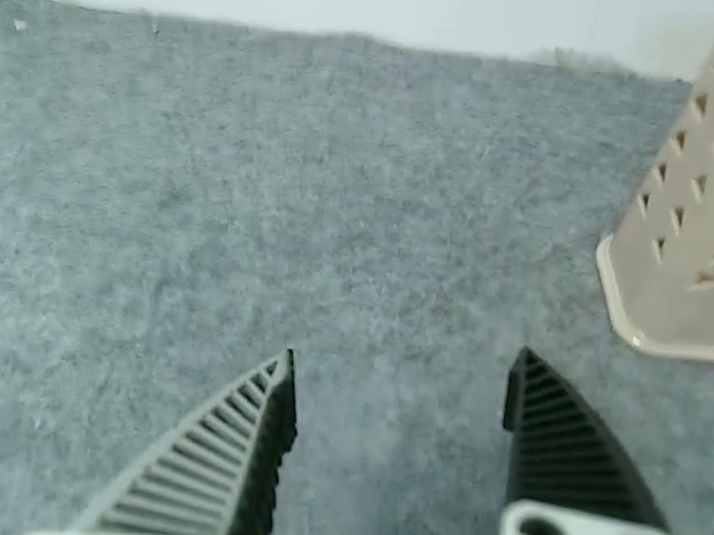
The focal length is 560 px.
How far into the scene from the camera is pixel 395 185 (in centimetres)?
28.8

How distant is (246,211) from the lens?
0.28m

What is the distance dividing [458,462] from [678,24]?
1.153ft

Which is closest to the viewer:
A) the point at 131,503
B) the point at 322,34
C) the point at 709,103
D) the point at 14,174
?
the point at 131,503

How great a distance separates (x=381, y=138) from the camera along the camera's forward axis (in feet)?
1.03

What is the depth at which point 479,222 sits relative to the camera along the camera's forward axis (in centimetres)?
27.1

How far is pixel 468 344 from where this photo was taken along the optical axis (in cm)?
22.9

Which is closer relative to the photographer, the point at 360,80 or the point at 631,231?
the point at 631,231

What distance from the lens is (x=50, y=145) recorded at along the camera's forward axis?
12.15 inches

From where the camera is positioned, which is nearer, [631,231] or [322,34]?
[631,231]

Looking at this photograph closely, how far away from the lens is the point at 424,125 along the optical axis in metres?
0.32

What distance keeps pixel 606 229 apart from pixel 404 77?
160 mm

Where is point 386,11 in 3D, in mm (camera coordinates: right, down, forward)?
(22, -191, 423)

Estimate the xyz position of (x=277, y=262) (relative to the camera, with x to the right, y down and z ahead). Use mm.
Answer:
(-36, -2, 255)

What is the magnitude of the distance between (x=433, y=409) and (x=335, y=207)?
11.3 cm

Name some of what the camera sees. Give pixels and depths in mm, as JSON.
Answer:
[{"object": "basket", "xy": [692, 257], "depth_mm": 207}]

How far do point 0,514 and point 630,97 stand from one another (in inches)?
15.03

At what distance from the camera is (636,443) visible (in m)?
0.20
